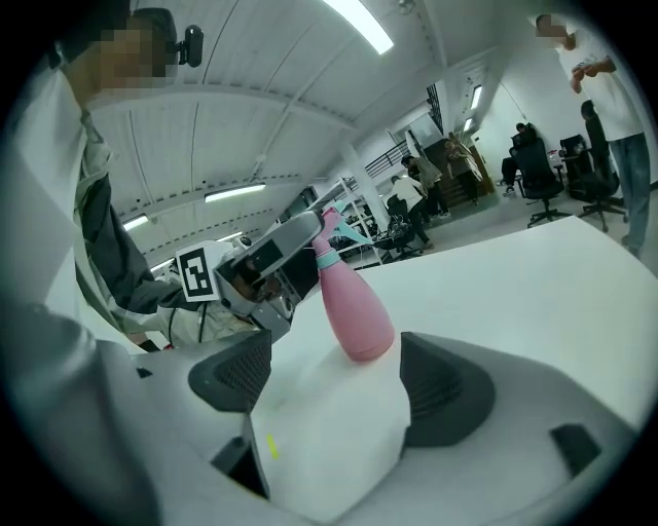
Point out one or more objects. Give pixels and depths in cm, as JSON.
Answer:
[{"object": "bottle", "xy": [356, 308], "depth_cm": 20.2}]

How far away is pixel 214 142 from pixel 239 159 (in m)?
0.612

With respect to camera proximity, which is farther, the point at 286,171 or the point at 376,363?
the point at 286,171

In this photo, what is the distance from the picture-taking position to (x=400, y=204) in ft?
7.723

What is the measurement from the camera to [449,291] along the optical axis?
0.871 feet

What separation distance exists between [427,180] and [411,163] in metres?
0.447

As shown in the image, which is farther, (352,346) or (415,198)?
(415,198)

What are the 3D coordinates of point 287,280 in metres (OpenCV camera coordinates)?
(-0.059, 0.029, 0.197)

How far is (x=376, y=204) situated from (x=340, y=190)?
82.2 centimetres

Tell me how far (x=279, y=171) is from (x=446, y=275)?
3.641m

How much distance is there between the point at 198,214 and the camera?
8.925ft

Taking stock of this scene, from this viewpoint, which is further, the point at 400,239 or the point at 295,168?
the point at 295,168

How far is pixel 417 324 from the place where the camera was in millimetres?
241

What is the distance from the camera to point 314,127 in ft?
7.241

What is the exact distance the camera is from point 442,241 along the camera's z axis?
230.0 cm

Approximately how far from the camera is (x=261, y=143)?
2.042m

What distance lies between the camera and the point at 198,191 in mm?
2207

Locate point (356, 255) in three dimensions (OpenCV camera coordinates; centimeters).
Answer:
(58.2, -8.5, 369.3)
